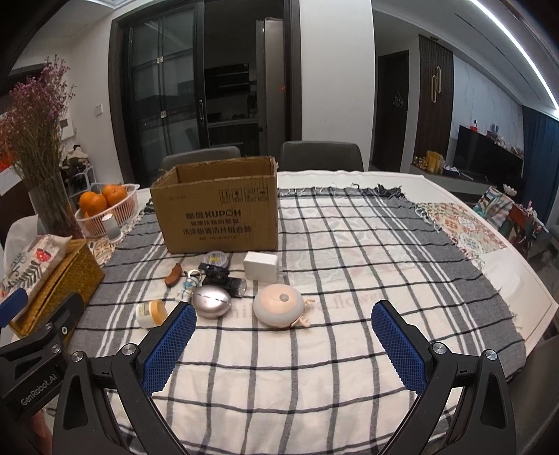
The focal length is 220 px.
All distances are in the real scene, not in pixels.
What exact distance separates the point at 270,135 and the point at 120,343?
1.783 m

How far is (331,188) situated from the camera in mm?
675

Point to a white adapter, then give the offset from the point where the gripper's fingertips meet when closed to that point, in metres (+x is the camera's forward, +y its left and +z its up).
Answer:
(260, 265), offset (0.204, 0.037, -0.002)

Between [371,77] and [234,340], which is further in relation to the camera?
[371,77]

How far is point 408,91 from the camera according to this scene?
6.820ft

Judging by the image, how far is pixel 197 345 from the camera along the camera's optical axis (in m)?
0.253

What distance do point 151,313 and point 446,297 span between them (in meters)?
0.483

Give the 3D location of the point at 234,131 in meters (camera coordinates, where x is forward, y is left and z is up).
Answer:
(3.149, 0.792, 1.795)

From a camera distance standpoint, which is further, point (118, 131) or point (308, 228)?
point (118, 131)

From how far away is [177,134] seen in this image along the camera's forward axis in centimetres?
145.5

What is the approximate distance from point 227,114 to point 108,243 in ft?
11.175

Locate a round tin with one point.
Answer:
(216,259)

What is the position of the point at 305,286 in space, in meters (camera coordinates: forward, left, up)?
(0.345, -0.037, -0.073)

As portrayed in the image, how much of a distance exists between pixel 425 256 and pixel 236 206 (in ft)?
1.305

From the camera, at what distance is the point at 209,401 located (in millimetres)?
190

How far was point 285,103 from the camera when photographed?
150.0cm

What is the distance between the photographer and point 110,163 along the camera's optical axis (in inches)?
53.23

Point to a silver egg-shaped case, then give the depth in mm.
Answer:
(211, 301), 287 mm

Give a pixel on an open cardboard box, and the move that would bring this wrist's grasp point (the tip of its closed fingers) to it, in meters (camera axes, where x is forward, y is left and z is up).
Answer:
(218, 214), offset (0.230, 0.112, 0.083)

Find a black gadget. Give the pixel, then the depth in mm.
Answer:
[223,276], 316 mm

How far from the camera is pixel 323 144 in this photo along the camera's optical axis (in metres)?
0.862

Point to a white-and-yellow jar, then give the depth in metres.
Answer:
(151, 314), 0.251 metres
